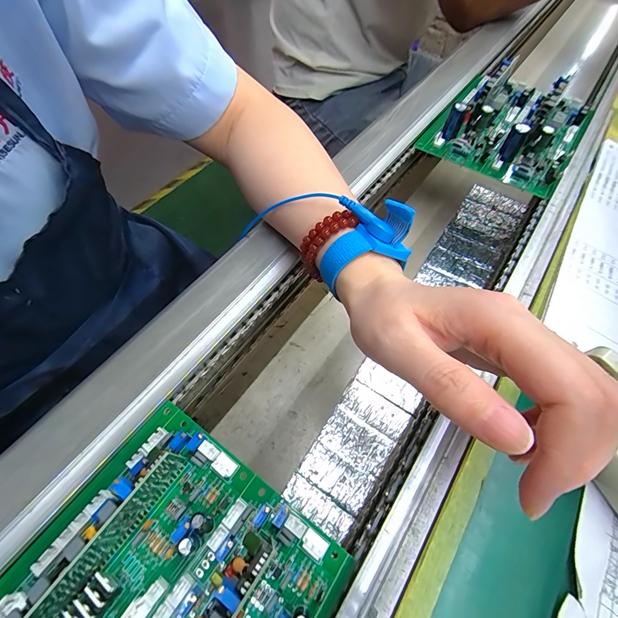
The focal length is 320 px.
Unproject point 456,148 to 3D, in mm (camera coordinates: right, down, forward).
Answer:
(145, -157, 317)

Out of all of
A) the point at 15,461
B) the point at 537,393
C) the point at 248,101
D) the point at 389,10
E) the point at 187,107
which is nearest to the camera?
the point at 537,393

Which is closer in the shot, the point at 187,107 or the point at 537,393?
the point at 537,393

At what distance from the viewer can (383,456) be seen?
27.2 centimetres

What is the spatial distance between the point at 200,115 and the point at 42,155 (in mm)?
104

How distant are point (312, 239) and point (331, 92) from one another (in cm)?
63.4

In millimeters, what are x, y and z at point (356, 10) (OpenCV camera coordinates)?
(86, -546, 593)

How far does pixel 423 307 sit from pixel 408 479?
100mm

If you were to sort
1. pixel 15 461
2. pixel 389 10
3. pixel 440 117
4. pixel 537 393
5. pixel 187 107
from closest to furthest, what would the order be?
pixel 537 393 → pixel 15 461 → pixel 187 107 → pixel 440 117 → pixel 389 10

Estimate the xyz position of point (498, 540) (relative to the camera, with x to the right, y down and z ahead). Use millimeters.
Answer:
(90, 110, 155)

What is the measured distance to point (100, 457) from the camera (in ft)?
0.584

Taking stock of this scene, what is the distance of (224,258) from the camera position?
0.248 metres

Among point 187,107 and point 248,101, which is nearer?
point 187,107

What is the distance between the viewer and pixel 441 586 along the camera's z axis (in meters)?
0.144

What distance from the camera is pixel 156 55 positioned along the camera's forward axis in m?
0.200

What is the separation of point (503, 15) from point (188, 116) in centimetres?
60.0

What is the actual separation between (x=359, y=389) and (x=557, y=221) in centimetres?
21.6

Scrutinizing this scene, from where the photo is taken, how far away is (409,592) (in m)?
0.139

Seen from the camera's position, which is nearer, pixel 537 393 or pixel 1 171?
pixel 537 393

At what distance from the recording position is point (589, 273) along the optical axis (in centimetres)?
22.8

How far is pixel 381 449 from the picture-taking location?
0.275 m

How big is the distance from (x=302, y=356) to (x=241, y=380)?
64mm

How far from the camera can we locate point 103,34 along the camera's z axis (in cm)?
18.4
